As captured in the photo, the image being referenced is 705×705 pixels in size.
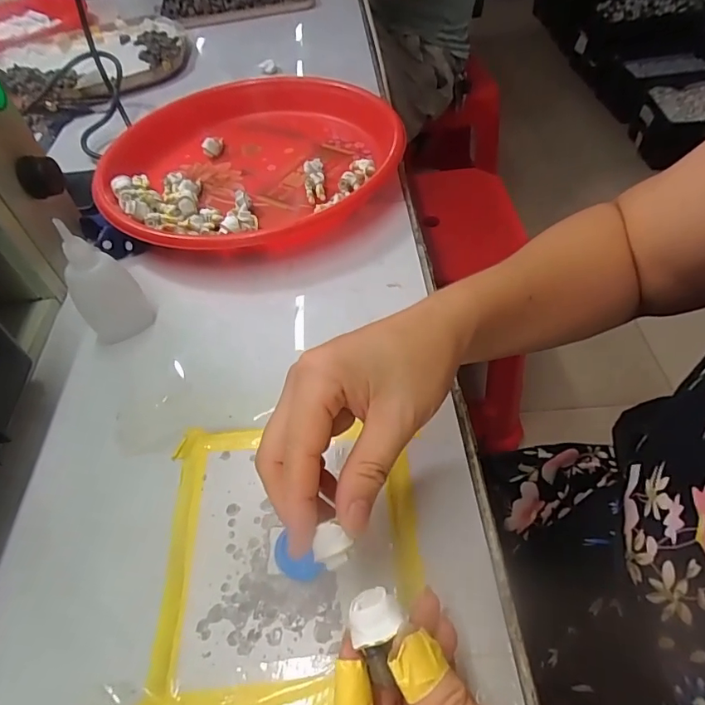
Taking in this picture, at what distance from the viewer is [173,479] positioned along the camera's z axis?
28.9 centimetres

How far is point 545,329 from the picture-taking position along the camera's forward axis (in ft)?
0.987

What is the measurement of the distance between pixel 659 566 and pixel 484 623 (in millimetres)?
89

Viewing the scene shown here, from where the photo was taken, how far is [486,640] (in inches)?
8.94

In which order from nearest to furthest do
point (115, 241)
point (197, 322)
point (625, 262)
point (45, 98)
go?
point (625, 262)
point (197, 322)
point (115, 241)
point (45, 98)

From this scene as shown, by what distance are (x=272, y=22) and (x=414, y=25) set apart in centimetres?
40.0

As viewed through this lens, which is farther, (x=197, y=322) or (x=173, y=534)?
(x=197, y=322)

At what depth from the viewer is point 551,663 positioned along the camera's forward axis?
0.320 meters

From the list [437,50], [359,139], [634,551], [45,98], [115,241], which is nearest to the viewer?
[634,551]

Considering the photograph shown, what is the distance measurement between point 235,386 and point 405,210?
0.757 feet

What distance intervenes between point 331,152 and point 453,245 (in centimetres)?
38.5

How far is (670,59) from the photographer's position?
2090 mm

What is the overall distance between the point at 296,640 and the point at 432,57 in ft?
4.036

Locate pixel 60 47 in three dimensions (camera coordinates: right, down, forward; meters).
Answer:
(-0.460, -0.481, 0.763)

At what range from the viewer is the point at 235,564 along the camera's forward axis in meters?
0.256

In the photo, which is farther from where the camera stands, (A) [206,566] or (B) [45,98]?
(B) [45,98]

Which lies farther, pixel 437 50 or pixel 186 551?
pixel 437 50

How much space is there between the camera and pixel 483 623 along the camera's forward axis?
0.233m

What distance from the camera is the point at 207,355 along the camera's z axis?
36.0 cm

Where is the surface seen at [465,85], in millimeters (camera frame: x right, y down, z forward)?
(284, -670, 1212)

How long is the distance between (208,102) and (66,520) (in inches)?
18.46

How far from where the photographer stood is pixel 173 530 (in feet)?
0.890

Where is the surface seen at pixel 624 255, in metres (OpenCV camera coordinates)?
(0.166, -0.059, 0.296)
